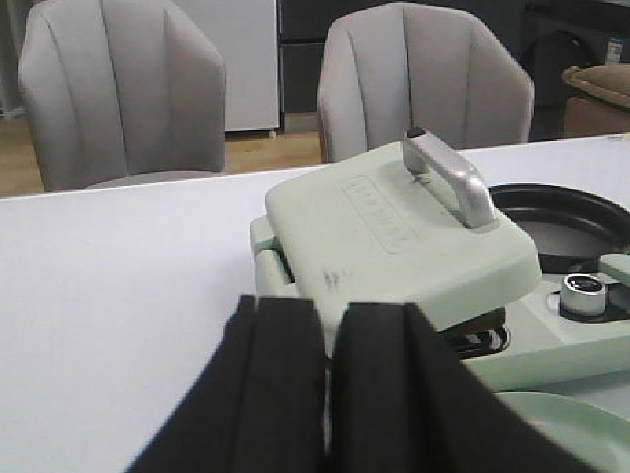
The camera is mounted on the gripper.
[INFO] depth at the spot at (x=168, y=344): 60.4 cm
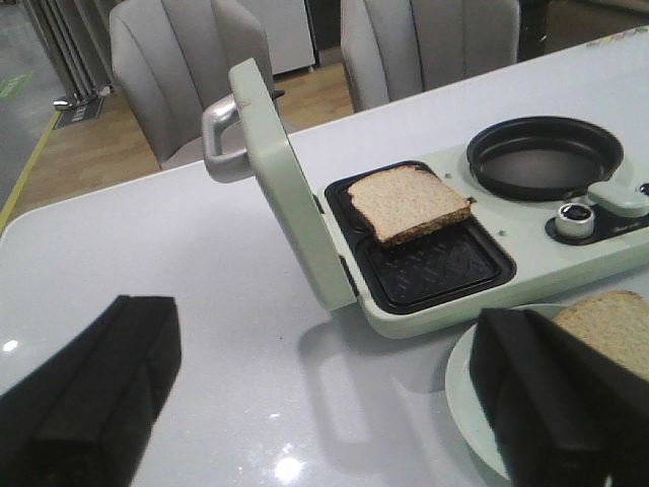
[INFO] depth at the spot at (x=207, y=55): 163.7 cm
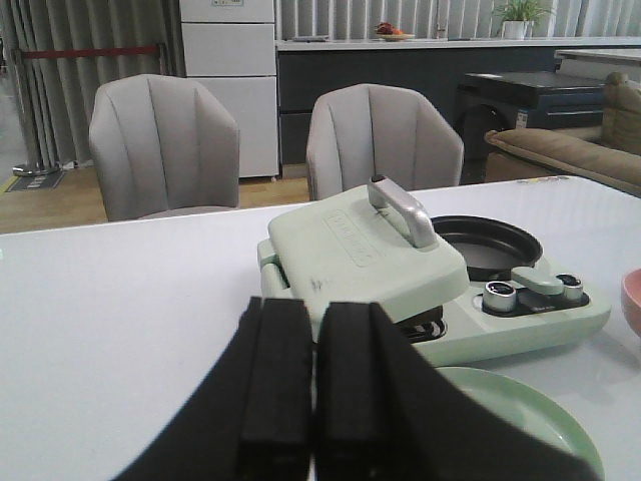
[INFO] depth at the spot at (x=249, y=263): 75.5 cm
